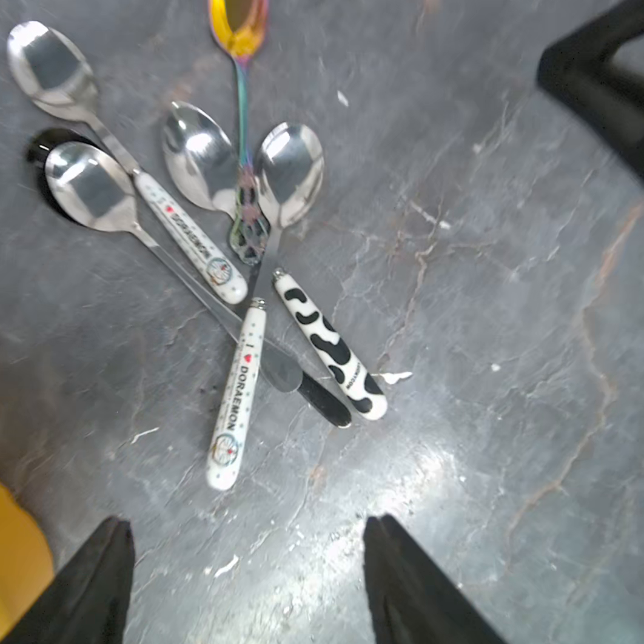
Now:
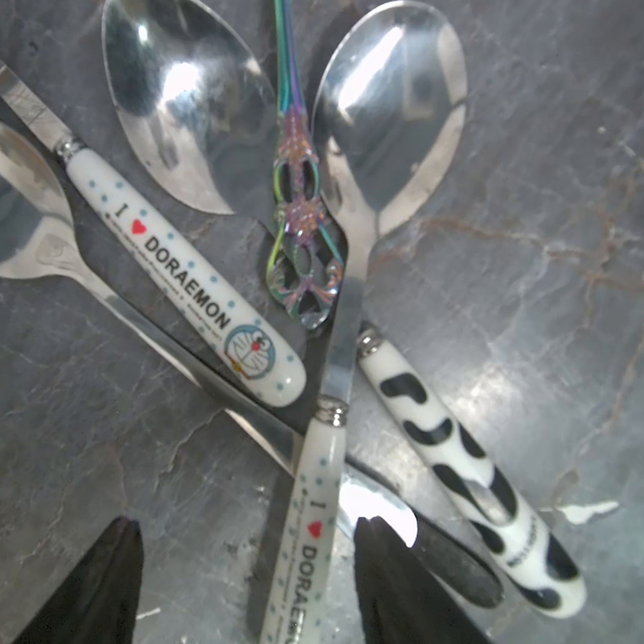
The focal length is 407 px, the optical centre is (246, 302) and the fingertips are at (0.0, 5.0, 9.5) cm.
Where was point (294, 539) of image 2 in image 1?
[237, 364]
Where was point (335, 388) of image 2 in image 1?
[261, 293]
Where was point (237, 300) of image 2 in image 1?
[214, 247]
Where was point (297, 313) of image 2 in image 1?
[244, 258]
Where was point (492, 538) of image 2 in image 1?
[338, 373]
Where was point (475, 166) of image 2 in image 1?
[333, 198]
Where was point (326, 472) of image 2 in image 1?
[254, 330]
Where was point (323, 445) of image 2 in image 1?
[254, 317]
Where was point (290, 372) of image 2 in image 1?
[238, 283]
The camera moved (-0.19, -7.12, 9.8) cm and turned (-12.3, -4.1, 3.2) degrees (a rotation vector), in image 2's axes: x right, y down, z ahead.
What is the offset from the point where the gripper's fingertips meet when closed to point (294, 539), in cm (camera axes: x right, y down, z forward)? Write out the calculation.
Match in image 1: (237, 364)
Lens distortion: small
Corrected for the turn = (237, 364) rotated by (12.3, 4.1, -3.2) degrees = (267, 276)
Shift in y = 276 - 539 = -263 px
Pixels from centre = 276 - 302 = -26 px
Depth = (focal length * move down - pixels from centre * move ahead) / shift = (407 * (-7.12) - (-26) * 9.8) / (-263) = (-2897.84 - (-254.8)) / (-263) = -2643.04 / (-263) = 10.0 cm
Right of the camera: about 1.2 cm
Down from the camera: about 5.5 cm
Offset = (right, down, depth) - fingertips = (1.2, 5.5, 10.0) - (0.0, 5.0, 9.5) = (1.2, 0.5, 0.5) cm
If I closed now, would that point be between the fingertips? yes
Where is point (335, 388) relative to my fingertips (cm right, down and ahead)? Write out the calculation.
Match in image 1: (261, 293)
Lens distortion: small
Corrected for the turn = (261, 293) rotated by (12.3, 4.1, -3.2) degrees = (288, 202)
Shift in y = 202 - 388 = -186 px
Pixels from centre = 202 - 302 = -100 px
Depth = (focal length * move down - pixels from centre * move ahead) / shift = (407 * (-7.12) - (-100) * 9.8) / (-186) = (-2897.84 - (-980)) / (-186) = -1917.84 / (-186) = 10.3 cm
Right of the camera: about 2.2 cm
Down from the camera: about 2.0 cm
Offset = (right, down, depth) - fingertips = (2.2, 2.0, 10.3) - (0.0, 5.0, 9.5) = (2.2, -3.0, 0.8) cm
If I closed now, would that point be between the fingertips? no
